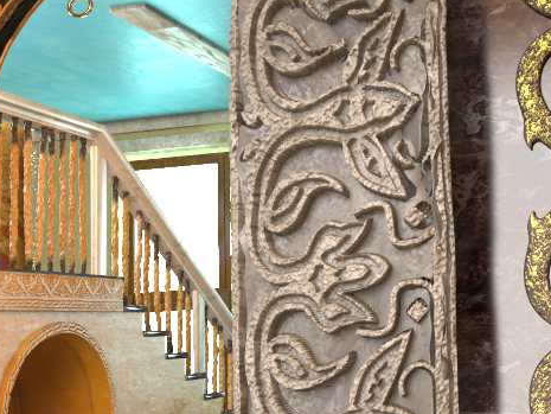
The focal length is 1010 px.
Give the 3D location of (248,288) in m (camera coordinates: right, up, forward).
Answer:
(-0.02, -0.09, 1.08)

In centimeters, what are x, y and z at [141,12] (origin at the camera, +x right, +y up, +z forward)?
(-117, 172, 938)

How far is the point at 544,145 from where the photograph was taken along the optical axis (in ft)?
3.52

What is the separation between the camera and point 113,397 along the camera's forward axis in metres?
7.67

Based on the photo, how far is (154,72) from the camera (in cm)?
1161

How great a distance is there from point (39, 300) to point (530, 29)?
618cm

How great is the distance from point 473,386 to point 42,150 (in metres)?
6.54

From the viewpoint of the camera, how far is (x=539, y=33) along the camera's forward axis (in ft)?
3.57

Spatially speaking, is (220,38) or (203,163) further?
(203,163)

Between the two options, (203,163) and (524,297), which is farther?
(203,163)

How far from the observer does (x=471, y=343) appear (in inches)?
42.4

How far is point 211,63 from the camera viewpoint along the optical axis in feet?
36.3

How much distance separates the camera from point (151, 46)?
10598 mm

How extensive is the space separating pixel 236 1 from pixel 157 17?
858 centimetres

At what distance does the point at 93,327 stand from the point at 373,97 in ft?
22.0

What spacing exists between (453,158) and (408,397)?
275 mm

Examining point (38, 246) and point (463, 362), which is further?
point (38, 246)

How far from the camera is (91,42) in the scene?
1043 cm

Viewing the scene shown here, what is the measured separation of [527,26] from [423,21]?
13 cm

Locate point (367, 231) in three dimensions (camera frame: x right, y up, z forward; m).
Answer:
(0.10, -0.03, 1.04)

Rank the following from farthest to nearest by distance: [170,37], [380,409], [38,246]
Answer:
[170,37]
[38,246]
[380,409]

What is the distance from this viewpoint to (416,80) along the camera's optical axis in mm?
1041

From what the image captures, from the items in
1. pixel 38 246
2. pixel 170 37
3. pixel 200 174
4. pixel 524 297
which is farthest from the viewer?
pixel 200 174
